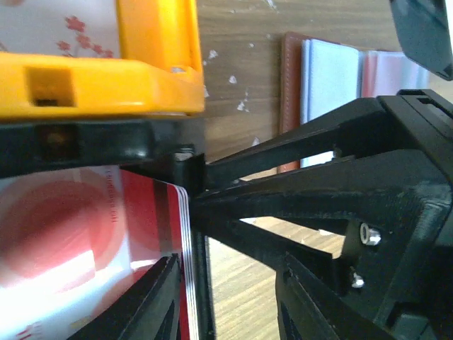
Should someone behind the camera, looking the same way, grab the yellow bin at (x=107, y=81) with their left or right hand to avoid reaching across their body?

Left

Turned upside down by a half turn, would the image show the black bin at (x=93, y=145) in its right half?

Yes

